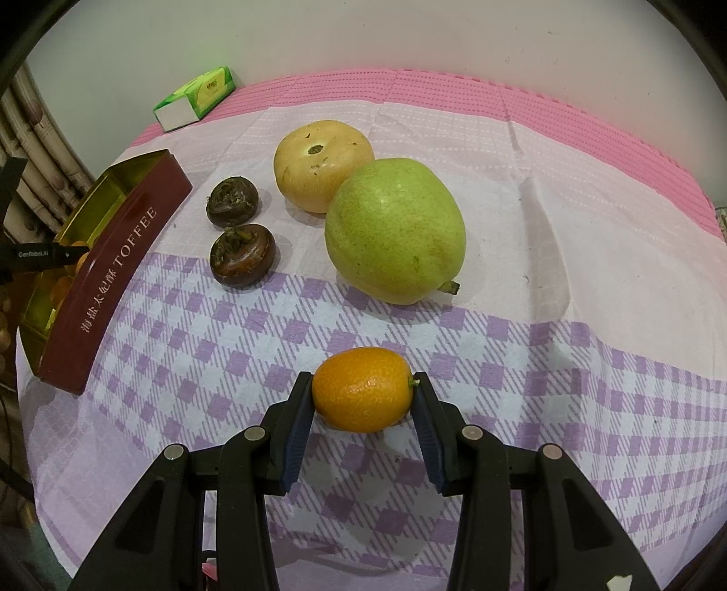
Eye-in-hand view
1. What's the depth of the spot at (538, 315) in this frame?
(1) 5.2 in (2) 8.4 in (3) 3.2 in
(1)
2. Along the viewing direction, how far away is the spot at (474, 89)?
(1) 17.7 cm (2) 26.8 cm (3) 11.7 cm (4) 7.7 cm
(2)
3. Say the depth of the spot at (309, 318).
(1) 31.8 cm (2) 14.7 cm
(2)
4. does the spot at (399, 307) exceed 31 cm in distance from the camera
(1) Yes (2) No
(2)
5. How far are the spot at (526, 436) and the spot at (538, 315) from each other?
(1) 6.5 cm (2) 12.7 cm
(1)
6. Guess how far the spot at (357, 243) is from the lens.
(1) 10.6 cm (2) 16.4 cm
(1)
